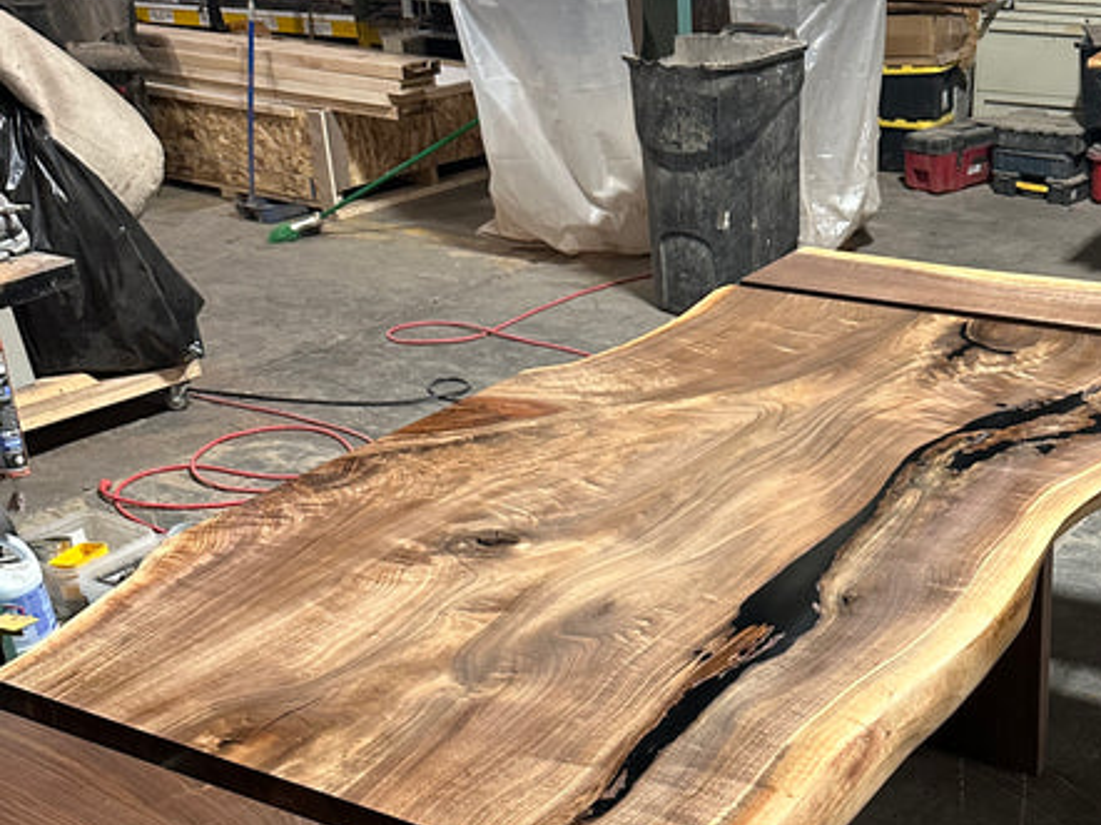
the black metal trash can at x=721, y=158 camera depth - 4.67 m
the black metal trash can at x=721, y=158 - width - 0.42 m
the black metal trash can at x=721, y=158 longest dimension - 0.73 m
